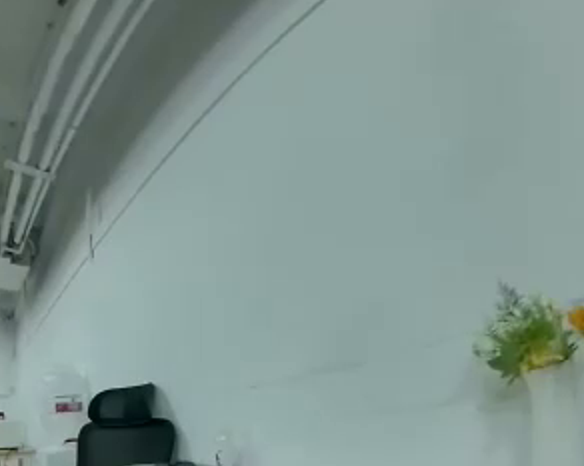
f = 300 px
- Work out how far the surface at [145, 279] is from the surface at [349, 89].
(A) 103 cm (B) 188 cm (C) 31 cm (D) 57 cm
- A
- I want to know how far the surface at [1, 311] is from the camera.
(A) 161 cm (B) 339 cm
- B
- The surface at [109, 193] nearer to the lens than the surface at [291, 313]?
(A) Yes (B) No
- B
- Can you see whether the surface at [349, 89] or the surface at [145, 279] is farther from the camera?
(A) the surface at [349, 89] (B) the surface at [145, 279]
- B
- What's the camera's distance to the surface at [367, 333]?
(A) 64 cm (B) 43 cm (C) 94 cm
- A
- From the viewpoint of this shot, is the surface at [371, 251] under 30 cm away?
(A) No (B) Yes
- A
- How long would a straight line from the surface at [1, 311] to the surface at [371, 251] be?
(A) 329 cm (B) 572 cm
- B
